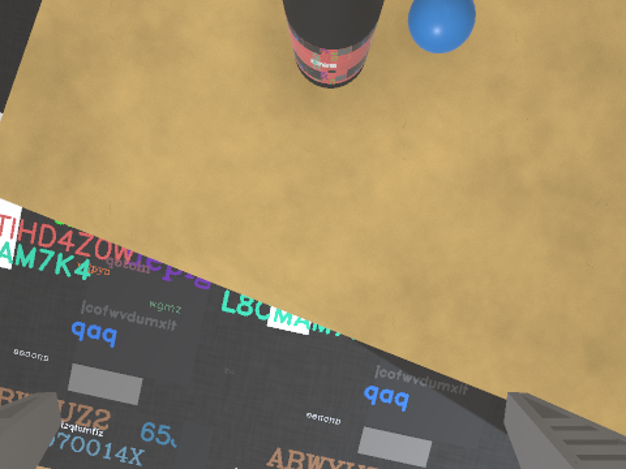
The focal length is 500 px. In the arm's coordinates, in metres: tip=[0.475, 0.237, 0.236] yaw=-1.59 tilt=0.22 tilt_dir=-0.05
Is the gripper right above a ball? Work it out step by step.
Ball: at (441, 24)
Spot straight below the gripper: (311, 255)
Gap right in the picture ≈ 0.080 m
Gap up in the picture ≈ 0.149 m
Picture right, in the arm's axes = (cos(yaw), sin(yaw)) = (cos(-1.59), sin(-1.59)) = (-0.019, -1.000)
Picture up, in the arm's axes = (-sin(yaw), cos(yaw)) = (1.000, -0.019)
Move = gap right × picture right + gap up × picture up = 0.080 × (-0.019, -1.000) + 0.149 × (1.000, -0.019) = (0.147, -0.083) m
Target = tip + move = (0.475, 0.237) + (0.147, -0.083) = (0.622, 0.154) m
Distance to move = √(0.147² + (-0.083)²) = 0.169 m
Lined up (within 0.02 m)? 0.169 ≥ 0.02, so no
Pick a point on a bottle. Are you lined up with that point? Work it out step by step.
Bottle: at (331, 38)
Spot straight below the gripper: (311, 255)
Gap right in the picture ≈ 0.012 m
Gap up in the picture ≈ 0.118 m
Picture right, in the arm's axes = (cos(yaw), sin(yaw)) = (cos(-1.59), sin(-1.59)) = (-0.019, -1.000)
Picture up, in the arm's axes = (-sin(yaw), cos(yaw)) = (1.000, -0.019)
Move = gap right × picture right + gap up × picture up = 0.012 × (-0.019, -1.000) + 0.118 × (1.000, -0.019) = (0.118, -0.014) m
Target = tip + move = (0.475, 0.237) + (0.118, -0.014) = (0.593, 0.223) m
Distance to move = √(0.118² + (-0.014)²) = 0.119 m
Lined up (within 0.02 m)? 0.119 ≥ 0.02, so no
